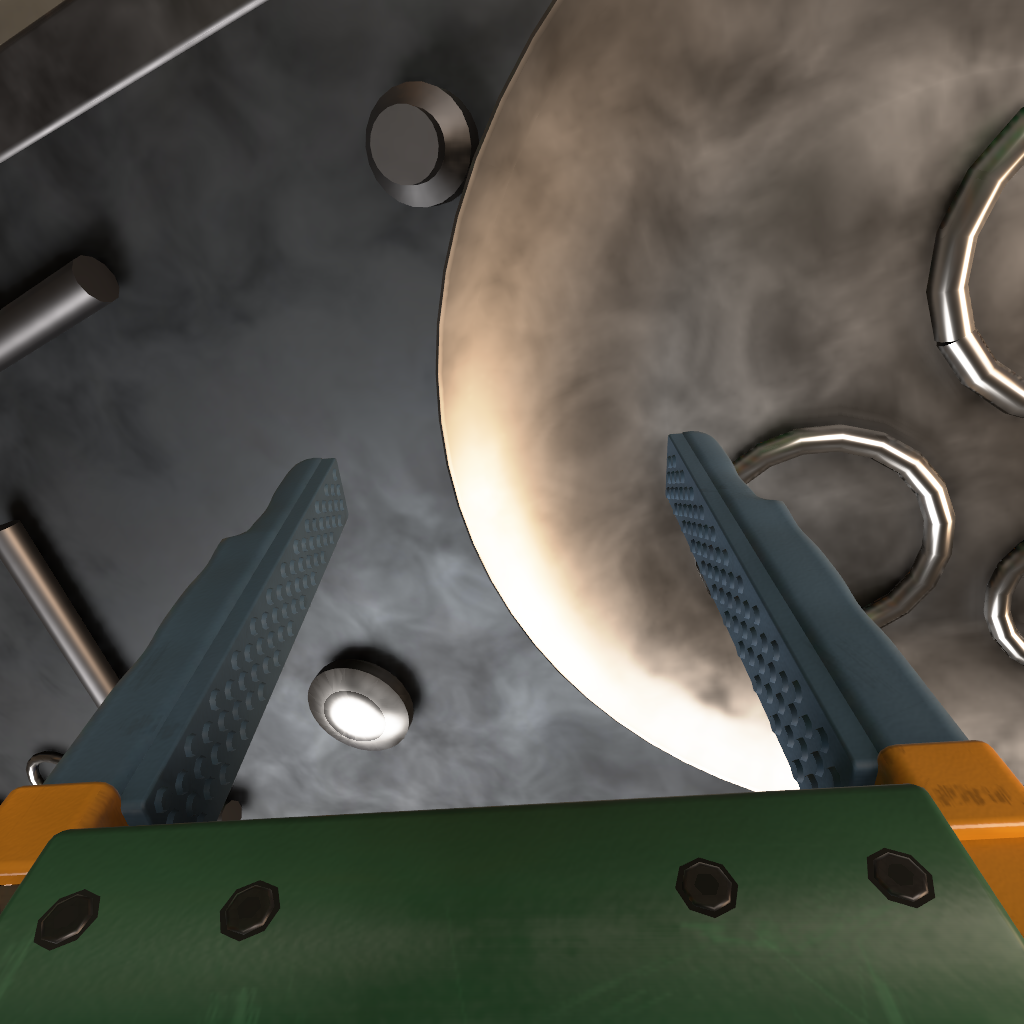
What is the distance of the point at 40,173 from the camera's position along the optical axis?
1.230ft

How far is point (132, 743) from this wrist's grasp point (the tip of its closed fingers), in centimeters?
10.3

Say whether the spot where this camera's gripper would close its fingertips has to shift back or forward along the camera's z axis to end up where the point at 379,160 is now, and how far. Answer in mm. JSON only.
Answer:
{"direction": "forward", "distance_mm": 134}

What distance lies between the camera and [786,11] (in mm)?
259

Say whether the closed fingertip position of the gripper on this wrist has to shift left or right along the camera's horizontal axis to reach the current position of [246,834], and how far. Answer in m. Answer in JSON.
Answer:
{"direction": "left", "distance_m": 0.022}

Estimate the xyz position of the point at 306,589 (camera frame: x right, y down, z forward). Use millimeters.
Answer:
(-42, 16, 137)

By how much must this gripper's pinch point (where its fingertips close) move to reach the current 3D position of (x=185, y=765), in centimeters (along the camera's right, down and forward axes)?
(-4.0, 4.2, -8.1)

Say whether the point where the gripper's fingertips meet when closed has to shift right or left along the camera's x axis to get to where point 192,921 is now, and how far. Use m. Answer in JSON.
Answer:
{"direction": "left", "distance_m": 0.024}

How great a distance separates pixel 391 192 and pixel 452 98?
5.0 cm

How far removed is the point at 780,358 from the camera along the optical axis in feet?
1.078

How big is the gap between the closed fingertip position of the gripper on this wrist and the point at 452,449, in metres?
0.173

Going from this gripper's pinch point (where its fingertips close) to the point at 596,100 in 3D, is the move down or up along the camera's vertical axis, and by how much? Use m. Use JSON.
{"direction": "up", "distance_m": 0.161}

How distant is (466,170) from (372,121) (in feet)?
0.159

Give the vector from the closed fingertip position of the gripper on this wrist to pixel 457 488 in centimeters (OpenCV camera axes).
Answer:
(-2.6, -0.3, 17.7)

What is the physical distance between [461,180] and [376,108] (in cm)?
4.9

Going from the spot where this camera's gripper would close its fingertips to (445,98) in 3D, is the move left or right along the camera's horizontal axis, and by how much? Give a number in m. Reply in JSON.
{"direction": "left", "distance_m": 0.028}

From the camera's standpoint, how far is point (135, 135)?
35.4 cm

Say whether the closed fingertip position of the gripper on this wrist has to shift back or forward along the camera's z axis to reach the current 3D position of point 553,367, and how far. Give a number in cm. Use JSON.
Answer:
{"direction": "forward", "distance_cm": 17.0}

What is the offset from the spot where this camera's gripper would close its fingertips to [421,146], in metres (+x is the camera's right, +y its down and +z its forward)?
(-0.038, -0.153, 0.128)

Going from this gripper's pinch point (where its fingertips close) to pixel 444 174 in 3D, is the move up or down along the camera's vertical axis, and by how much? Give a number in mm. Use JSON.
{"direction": "up", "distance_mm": 148}
